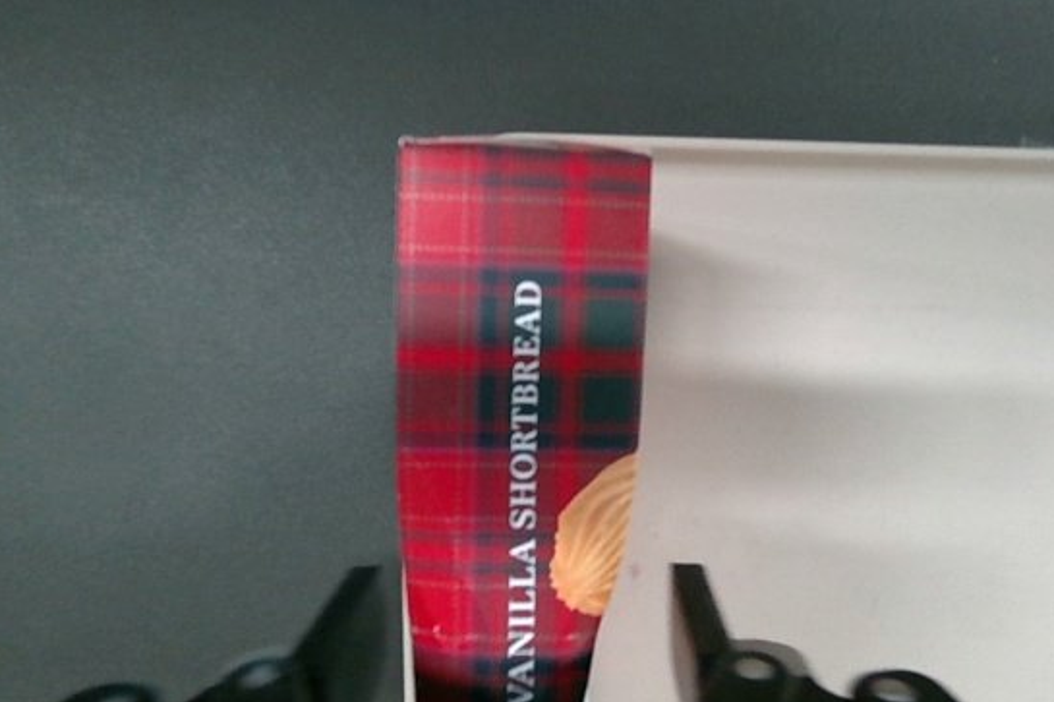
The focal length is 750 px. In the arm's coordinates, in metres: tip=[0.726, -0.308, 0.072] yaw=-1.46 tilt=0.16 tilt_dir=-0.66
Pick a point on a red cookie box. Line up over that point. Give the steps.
Red cookie box: at (517, 457)
Going straight down, the gripper lands at: (520, 588)
Gap right in the picture ~ -0.002 m
Gap up in the picture ~ 0.039 m
Picture right, in the arm's axes = (cos(yaw), sin(yaw)) = (cos(-1.46), sin(-1.46)) = (0.111, -0.994)
Picture up, in the arm's axes = (-sin(yaw), cos(yaw)) = (0.994, 0.111)
Move = gap right * picture right + gap up * picture up = -0.002 * (0.111, -0.994) + 0.039 * (0.994, 0.111) = (0.039, 0.006) m
Goal = tip + move = (0.726, -0.308) + (0.039, 0.006) = (0.765, -0.302) m
Length of the move = sqrt(0.039**2 + 0.006**2) = 0.039 m
Already lined up (within 0.02 m)? 0.039 >= 0.02, so no
